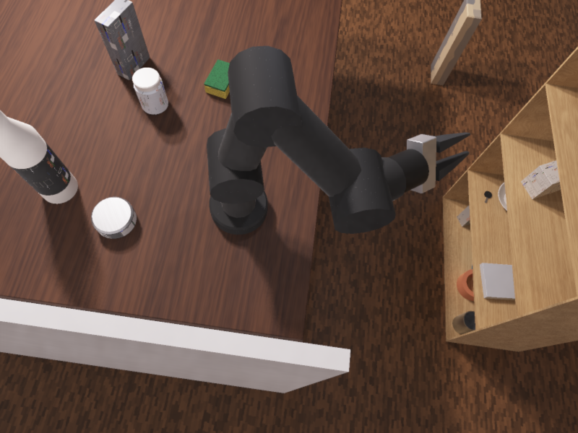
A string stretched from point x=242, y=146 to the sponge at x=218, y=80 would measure 46 cm.
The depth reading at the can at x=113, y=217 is 88 cm.
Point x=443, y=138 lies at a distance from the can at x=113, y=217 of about 66 cm.
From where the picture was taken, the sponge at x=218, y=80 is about 104 cm away.
